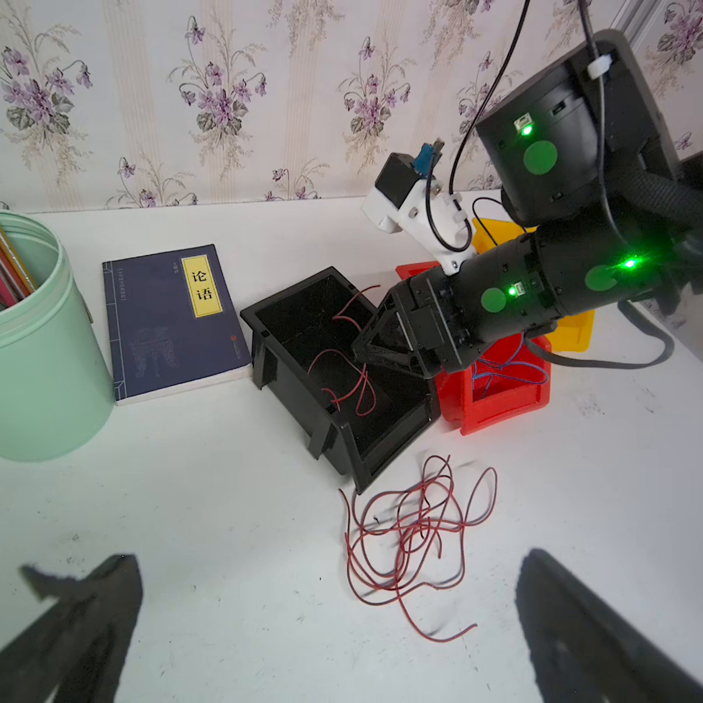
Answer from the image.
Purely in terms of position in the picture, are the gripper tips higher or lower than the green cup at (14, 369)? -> lower
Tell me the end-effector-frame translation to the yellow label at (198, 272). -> left by 158 mm, down by 51 mm, forward by 399 mm
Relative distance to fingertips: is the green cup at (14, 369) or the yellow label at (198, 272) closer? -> the green cup
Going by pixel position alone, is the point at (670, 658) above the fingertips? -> no
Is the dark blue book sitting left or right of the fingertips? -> left
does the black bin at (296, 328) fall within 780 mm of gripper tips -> yes
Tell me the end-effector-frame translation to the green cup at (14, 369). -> left by 200 mm, down by 37 mm, forward by 155 mm
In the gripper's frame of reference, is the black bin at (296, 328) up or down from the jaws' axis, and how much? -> down by 92 mm
